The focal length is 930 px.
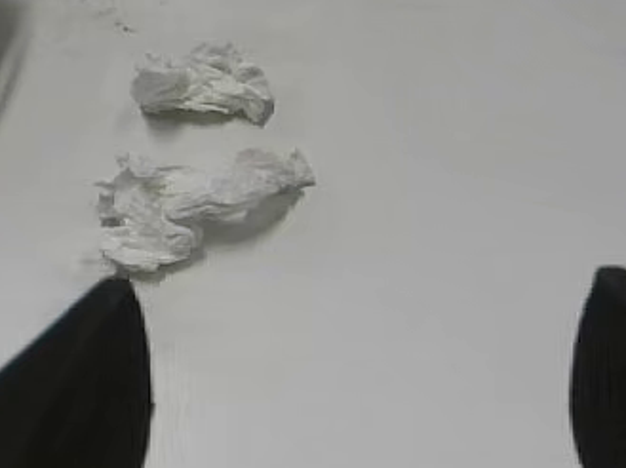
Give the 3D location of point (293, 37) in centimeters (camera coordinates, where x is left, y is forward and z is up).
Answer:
(0.9, 44.4, 9.5)

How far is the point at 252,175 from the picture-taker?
14.49 inches

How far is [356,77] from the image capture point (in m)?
0.429

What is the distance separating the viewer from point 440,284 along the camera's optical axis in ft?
1.196

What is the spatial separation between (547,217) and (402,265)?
2.60 inches

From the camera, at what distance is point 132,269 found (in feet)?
1.184

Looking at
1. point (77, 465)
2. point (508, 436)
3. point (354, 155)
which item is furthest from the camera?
point (354, 155)

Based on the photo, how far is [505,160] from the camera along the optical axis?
15.76 inches

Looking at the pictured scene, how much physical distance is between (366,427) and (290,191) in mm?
106

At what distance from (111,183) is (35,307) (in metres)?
0.054

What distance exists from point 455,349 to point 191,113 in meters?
0.158

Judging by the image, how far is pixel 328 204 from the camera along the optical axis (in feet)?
1.269

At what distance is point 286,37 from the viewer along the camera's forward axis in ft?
1.456

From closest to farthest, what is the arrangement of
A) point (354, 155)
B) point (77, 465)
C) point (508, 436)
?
point (77, 465), point (508, 436), point (354, 155)

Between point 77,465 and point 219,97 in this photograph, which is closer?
point 77,465

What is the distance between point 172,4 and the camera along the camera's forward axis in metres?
0.456

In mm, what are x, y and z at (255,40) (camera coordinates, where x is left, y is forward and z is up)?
(27, 442, 92)

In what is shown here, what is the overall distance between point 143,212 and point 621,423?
281 mm

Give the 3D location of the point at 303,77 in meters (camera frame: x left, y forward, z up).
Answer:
(0.005, 0.429, 0.073)

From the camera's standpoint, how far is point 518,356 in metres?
0.346

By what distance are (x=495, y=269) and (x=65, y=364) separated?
0.943 ft

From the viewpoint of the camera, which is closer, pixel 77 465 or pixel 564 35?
pixel 77 465
